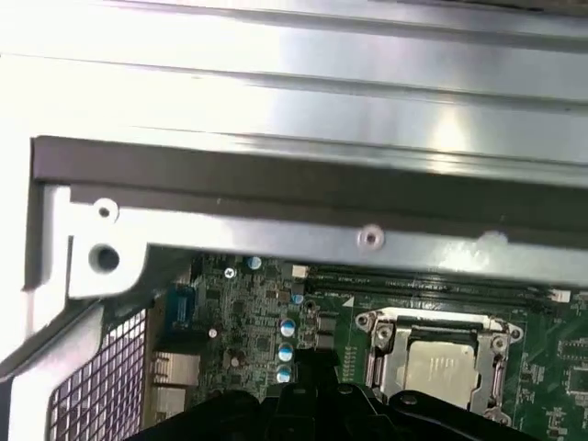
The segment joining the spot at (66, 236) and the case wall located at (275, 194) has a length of 4.2 cm.
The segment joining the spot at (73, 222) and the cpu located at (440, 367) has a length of 21.5 cm.
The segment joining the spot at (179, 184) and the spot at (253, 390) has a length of 19.3 cm.
